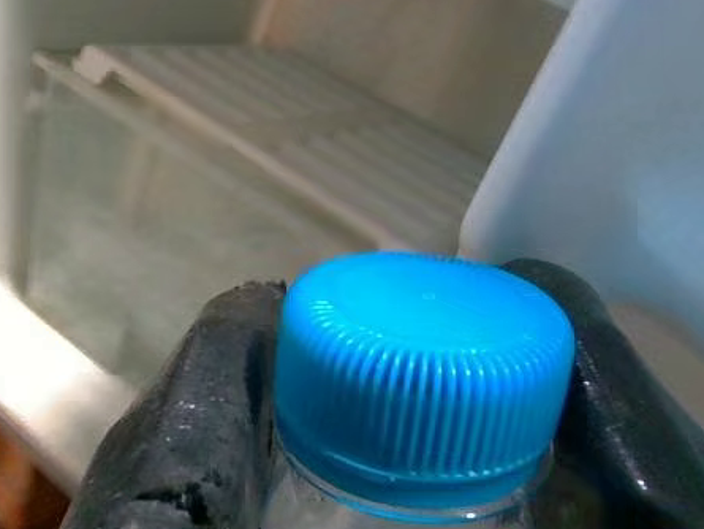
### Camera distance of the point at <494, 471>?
6.2 cm

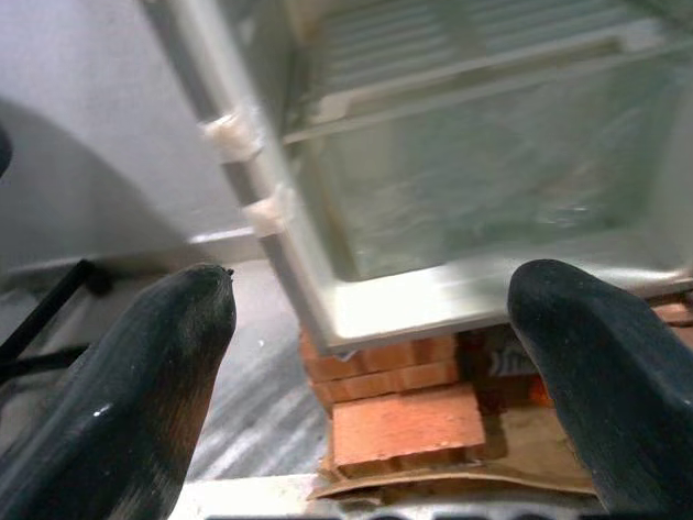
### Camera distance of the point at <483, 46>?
41.4 cm

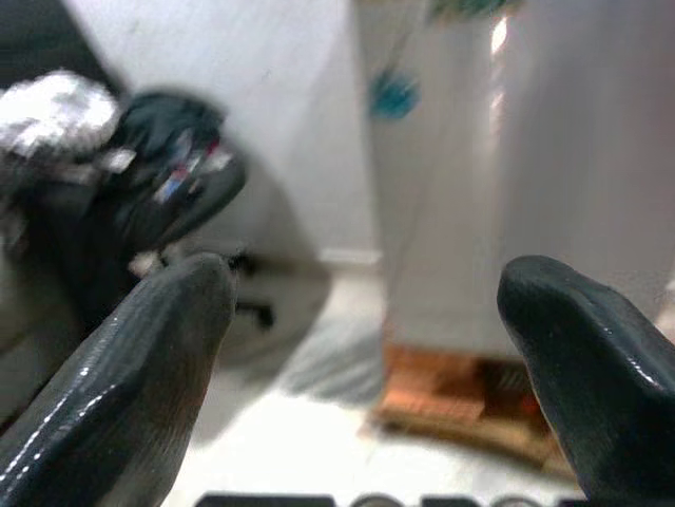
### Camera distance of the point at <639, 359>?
6.3 cm

